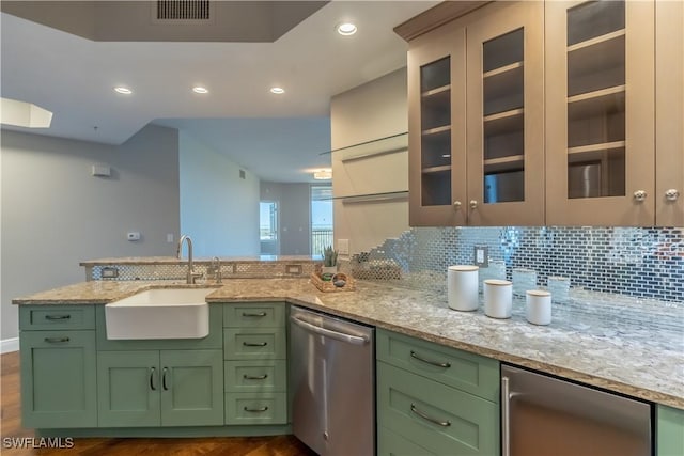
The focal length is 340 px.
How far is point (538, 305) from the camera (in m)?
1.33
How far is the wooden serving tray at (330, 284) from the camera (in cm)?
201.1
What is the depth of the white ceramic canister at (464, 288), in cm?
155.2
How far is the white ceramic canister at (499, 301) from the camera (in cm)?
142.3
